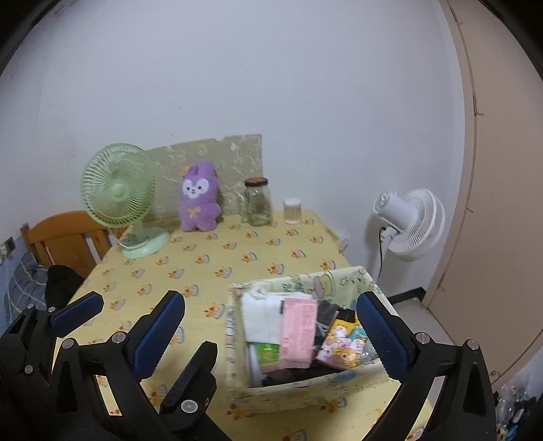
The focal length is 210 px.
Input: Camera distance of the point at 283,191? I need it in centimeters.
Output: about 74.3 centimeters
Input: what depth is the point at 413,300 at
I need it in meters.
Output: about 1.167 meters
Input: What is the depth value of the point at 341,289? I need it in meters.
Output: about 0.294 meters
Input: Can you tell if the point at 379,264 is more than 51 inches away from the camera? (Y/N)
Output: N
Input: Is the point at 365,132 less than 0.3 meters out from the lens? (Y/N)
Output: N
